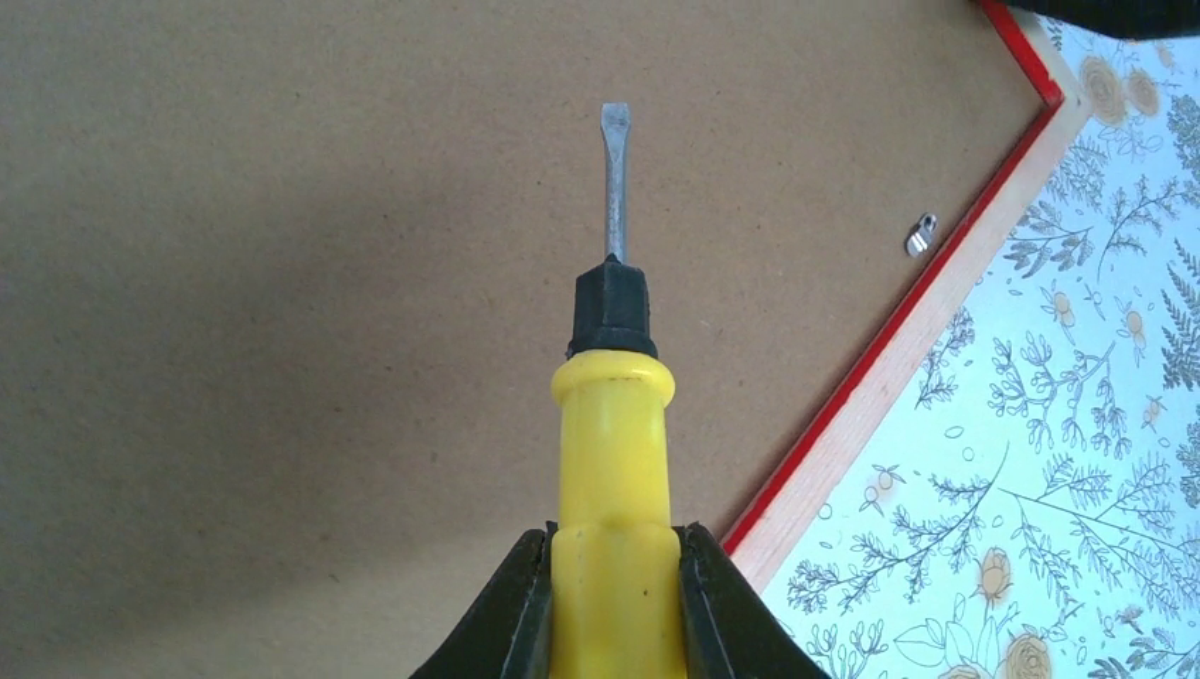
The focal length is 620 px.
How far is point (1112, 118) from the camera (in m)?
0.333
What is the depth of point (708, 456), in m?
0.200
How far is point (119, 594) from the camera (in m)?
0.136
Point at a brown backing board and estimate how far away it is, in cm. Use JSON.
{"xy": [302, 173], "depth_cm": 16.5}
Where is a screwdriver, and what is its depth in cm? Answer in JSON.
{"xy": [614, 548], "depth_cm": 7.8}
